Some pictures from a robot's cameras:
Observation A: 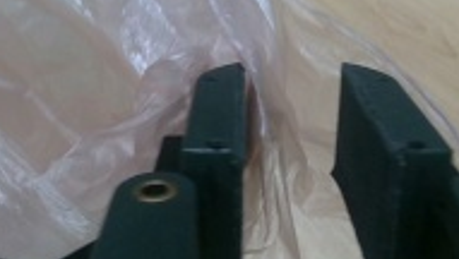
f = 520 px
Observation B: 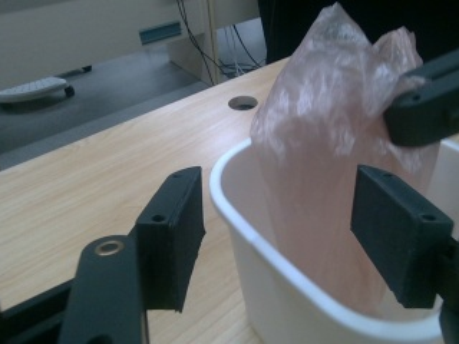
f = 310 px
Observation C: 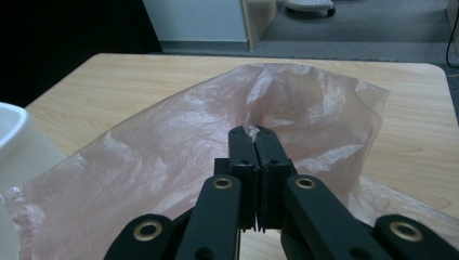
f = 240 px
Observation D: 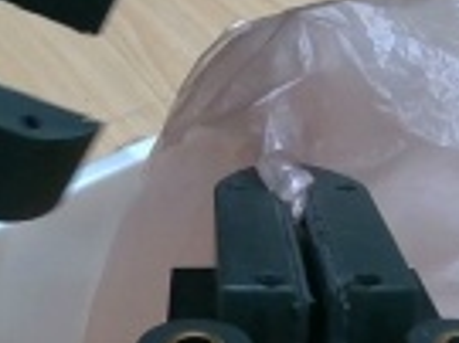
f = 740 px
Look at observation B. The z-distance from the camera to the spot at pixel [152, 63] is 212.8 cm.
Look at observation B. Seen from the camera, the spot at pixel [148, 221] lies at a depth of 6.9 cm.
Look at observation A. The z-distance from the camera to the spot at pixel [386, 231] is 8.0 cm.
